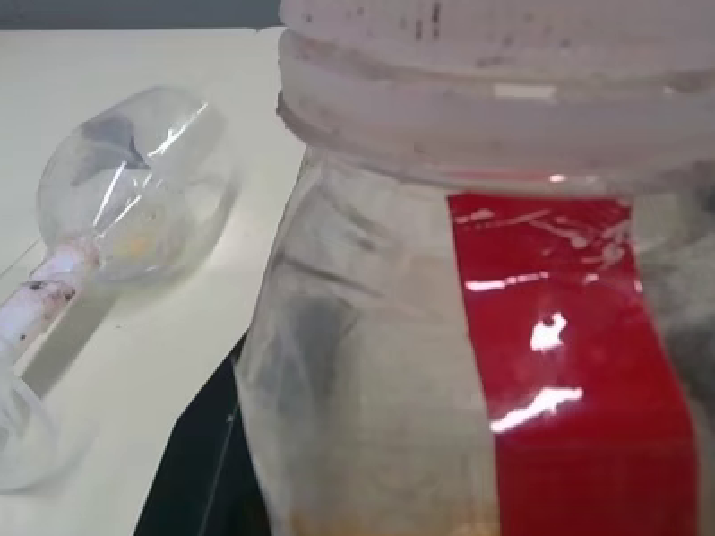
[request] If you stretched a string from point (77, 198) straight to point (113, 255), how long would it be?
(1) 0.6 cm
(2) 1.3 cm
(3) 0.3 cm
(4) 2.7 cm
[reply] (4)
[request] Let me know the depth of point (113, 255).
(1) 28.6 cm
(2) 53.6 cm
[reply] (1)
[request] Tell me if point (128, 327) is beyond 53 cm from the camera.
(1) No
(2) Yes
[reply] (1)
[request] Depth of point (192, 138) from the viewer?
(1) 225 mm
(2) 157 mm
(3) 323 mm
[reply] (3)
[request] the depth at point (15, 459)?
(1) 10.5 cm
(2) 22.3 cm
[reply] (2)
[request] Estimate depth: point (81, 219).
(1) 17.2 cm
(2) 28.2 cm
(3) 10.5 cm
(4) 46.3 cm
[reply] (2)
